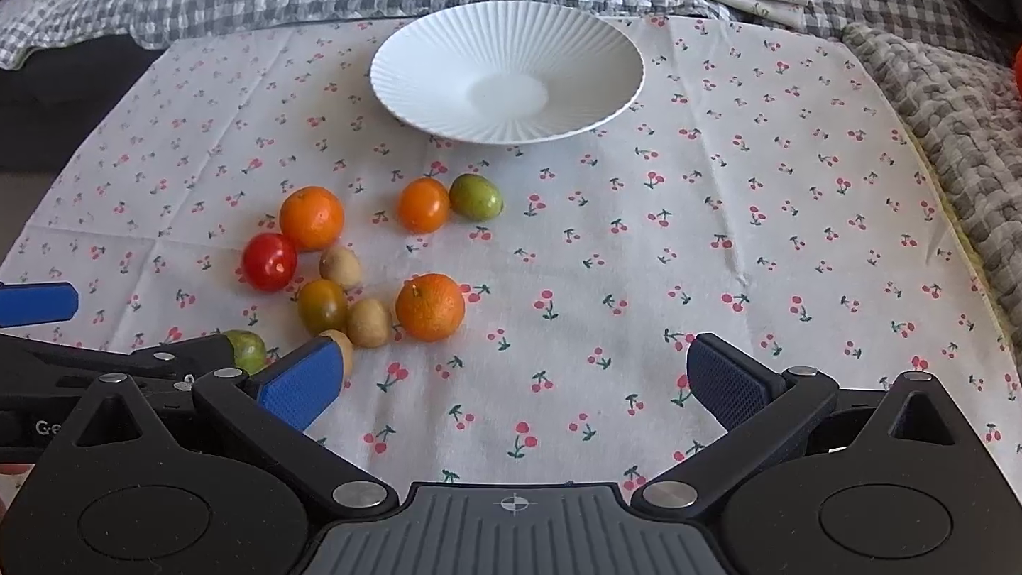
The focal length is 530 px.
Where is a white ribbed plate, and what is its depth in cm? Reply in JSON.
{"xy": [493, 72], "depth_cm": 44.7}
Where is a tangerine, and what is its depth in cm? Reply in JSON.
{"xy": [430, 303], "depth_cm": 26.6}
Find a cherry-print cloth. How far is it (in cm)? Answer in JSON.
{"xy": [757, 204], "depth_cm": 34.9}
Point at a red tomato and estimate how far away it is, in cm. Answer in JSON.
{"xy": [268, 255], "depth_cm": 29.1}
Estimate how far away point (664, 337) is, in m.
0.277
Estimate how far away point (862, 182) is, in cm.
35.2
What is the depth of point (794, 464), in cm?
5.8
